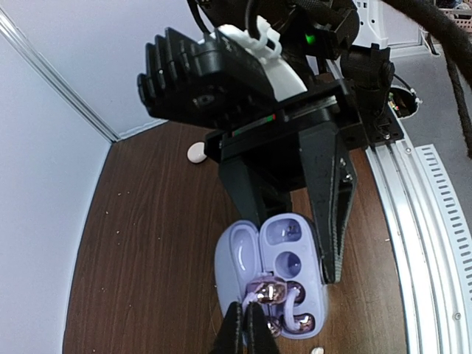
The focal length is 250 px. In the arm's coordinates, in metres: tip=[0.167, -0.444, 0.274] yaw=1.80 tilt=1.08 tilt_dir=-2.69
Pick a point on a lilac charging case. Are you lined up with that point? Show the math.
Lilac charging case: at (281, 251)
Spot straight below the gripper: (316, 325)
Gap right in the picture ≈ 0.014 m (as if seen from straight overhead; perspective puts the point's pixel left of the landing spot)
Gap up in the picture ≈ 0.030 m
Picture right, in the arm's axes = (cos(yaw), sin(yaw)) = (cos(1.80), sin(1.80)) = (-0.227, 0.974)
Picture up, in the arm's axes = (-sin(yaw), cos(yaw)) = (-0.974, -0.227)
Move = gap right × picture right + gap up × picture up = 0.014 × (-0.227, 0.974) + 0.030 × (-0.974, -0.227) = (-0.032, 0.007) m
Target = tip + move = (0.167, -0.444) + (-0.032, 0.007) = (0.135, -0.437) m
Distance to move = √((-0.032)² + 0.007²) = 0.033 m
Lined up (within 0.02 m)? 0.033 ≥ 0.02, so no
